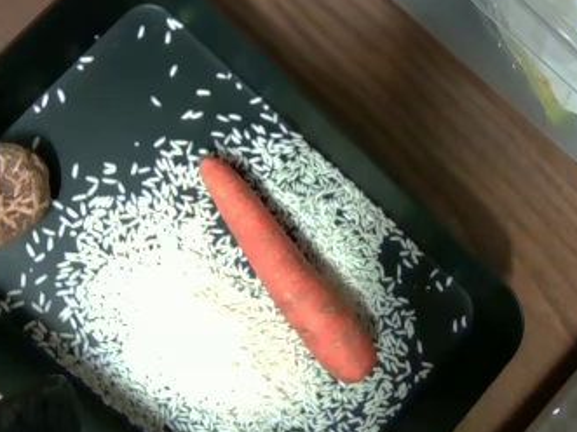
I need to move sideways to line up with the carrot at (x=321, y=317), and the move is 11 millimetres to the left.
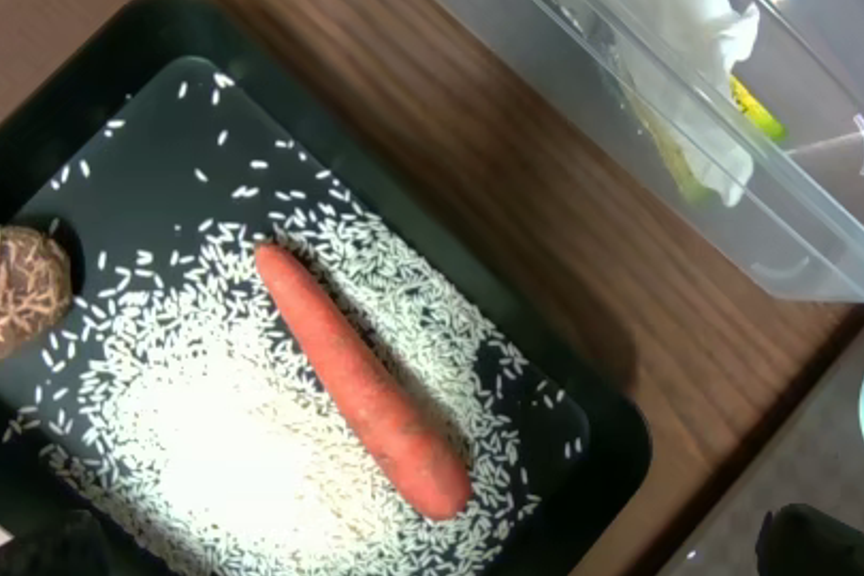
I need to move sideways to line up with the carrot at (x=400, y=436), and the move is 13 millimetres to the left.
